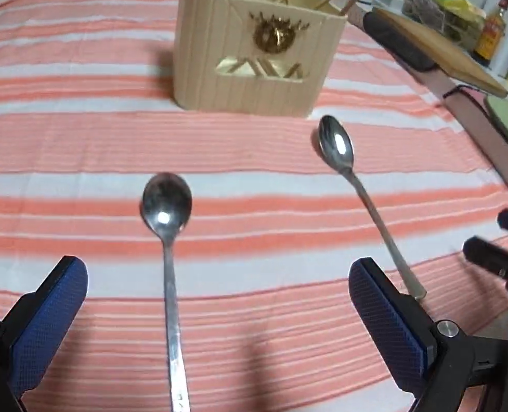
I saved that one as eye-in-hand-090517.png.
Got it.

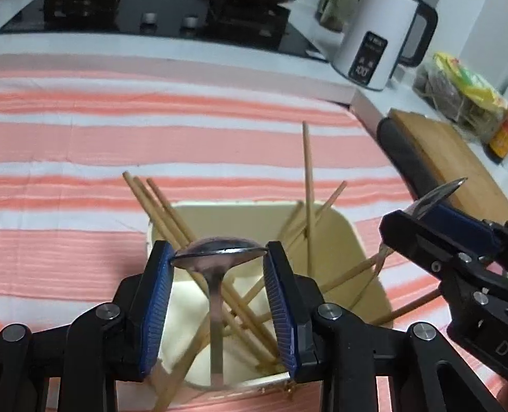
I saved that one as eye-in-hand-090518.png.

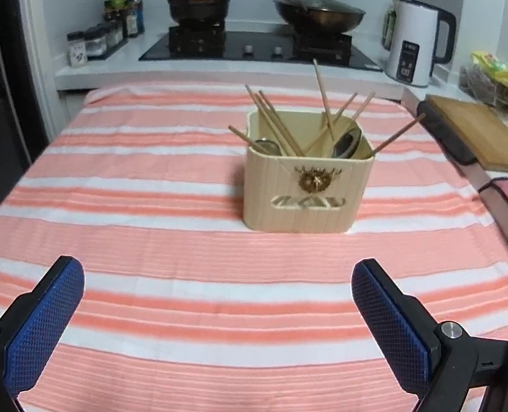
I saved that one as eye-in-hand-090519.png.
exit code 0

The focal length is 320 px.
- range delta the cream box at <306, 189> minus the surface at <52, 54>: -33 centimetres
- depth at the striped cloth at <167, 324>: 33 centimetres
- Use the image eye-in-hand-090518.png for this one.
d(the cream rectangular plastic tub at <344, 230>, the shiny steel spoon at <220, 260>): 17 centimetres
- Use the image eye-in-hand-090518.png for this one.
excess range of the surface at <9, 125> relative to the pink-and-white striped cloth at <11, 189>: 6 centimetres
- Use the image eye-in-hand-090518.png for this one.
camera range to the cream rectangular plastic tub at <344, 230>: 26 centimetres
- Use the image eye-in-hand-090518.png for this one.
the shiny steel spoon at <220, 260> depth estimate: 11 centimetres
